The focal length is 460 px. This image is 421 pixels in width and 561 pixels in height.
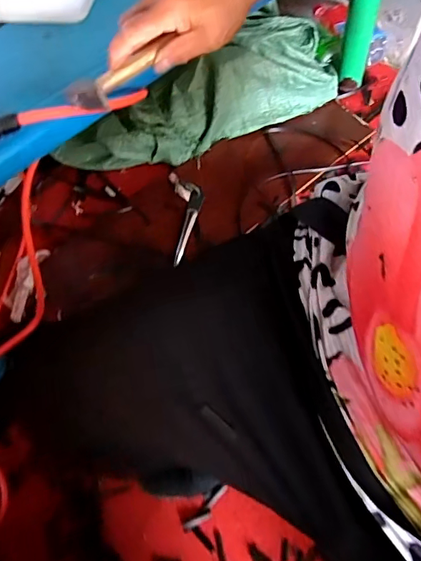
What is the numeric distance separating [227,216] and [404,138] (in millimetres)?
702

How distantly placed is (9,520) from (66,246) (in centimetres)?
45.4

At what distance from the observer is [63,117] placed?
0.402 m

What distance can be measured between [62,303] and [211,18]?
675 millimetres

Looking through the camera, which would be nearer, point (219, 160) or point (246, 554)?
point (246, 554)

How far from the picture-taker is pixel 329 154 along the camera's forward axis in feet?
3.117

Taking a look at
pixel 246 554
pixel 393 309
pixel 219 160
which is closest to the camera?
pixel 393 309

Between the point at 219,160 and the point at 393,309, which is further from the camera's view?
the point at 219,160

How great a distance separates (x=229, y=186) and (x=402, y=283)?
73.8cm

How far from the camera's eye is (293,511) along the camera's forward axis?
375 millimetres

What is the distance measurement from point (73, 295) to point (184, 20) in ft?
2.173

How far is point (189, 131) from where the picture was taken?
941 mm

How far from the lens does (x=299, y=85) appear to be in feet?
3.070

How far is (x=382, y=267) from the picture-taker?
24.3 cm

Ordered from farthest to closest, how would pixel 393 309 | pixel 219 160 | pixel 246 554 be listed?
pixel 219 160, pixel 246 554, pixel 393 309

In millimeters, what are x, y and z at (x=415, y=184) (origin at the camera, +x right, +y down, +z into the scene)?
(95, -45, 209)

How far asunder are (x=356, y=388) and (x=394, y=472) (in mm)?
50

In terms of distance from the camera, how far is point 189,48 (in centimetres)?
34.0

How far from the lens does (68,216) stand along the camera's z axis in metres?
0.971

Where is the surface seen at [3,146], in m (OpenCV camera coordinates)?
(-0.188, -0.123, 0.403)

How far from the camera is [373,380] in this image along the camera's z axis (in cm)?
27.6

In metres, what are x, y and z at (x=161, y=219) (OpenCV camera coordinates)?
(-0.096, -0.126, 0.907)
